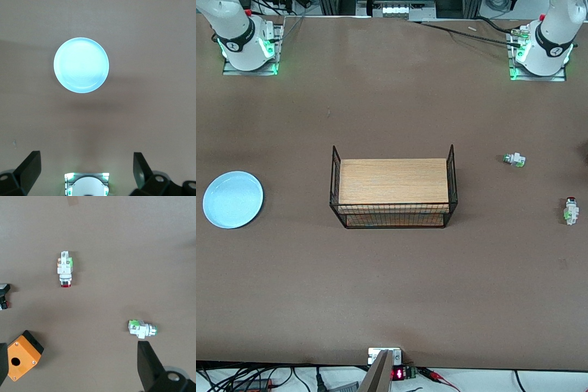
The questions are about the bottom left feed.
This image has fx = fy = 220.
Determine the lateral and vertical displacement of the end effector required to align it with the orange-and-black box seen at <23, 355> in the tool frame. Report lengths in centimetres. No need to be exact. 14 centimetres to the left, 18 centimetres down
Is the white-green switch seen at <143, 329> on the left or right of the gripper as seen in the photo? right
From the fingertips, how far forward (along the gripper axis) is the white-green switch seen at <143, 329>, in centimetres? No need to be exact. 33 centimetres
